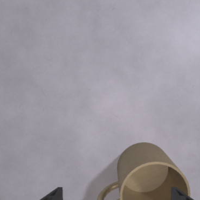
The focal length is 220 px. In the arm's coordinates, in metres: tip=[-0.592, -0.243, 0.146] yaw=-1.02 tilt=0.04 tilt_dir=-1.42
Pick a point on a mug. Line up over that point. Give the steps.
Mug: at (145, 186)
Going straight down, the gripper lands at: (112, 135)
Offset right in the picture: about 0.054 m
Offset up in the picture: about -0.086 m
Picture right, in the arm's axes = (cos(yaw), sin(yaw)) = (cos(-1.02), sin(-1.02)) = (0.523, -0.852)
Picture up, in the arm's axes = (-sin(yaw), cos(yaw)) = (0.852, 0.523)
Move = offset right * picture right + offset up * picture up = 0.054 * (0.523, -0.852) + (-0.086) * (0.852, 0.523) = (-0.045, -0.091) m
New position = tip + move = (-0.592, -0.243) + (-0.045, -0.091) = (-0.637, -0.334) m
Length of the move = sqrt((-0.045)^2 + (-0.091)^2) = 0.102 m
Lined up before moving (within 0.02 m)? 0.102 >= 0.02, so no
